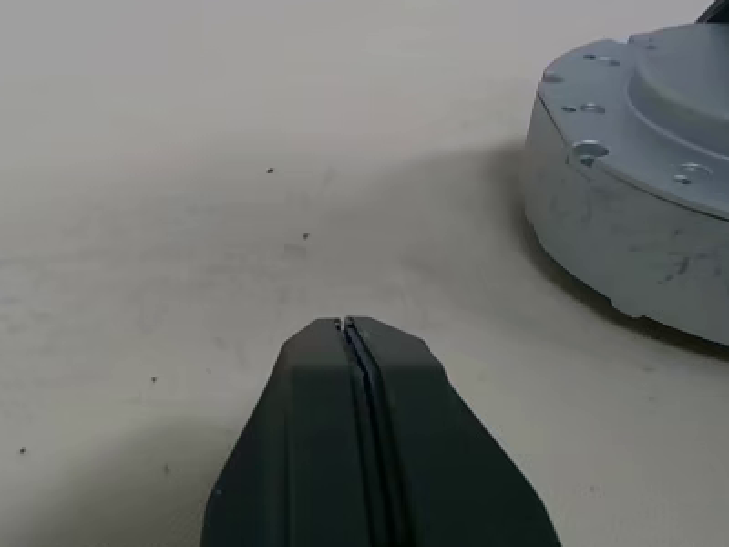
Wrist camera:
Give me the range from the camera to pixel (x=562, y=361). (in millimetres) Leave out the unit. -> 142
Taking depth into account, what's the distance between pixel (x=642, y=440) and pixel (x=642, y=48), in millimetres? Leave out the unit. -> 88
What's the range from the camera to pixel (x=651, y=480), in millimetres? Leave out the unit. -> 120
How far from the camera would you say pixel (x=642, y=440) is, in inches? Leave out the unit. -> 5.0
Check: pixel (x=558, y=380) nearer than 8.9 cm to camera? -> no
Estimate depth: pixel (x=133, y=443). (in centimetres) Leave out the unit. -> 11.0
